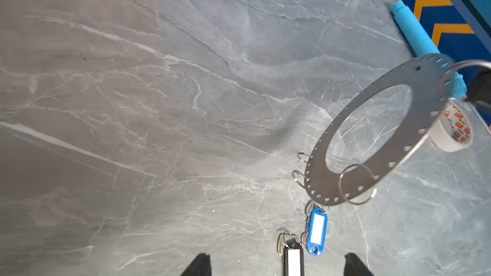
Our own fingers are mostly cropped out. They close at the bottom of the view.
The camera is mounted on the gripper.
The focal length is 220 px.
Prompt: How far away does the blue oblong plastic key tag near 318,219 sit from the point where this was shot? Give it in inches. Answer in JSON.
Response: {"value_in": 10.0}

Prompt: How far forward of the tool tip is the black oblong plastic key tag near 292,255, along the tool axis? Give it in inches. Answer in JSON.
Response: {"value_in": 3.8}

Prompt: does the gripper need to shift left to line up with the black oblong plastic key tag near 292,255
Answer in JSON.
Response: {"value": false}

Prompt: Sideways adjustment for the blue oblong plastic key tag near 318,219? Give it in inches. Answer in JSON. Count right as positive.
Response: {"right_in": 2.0}

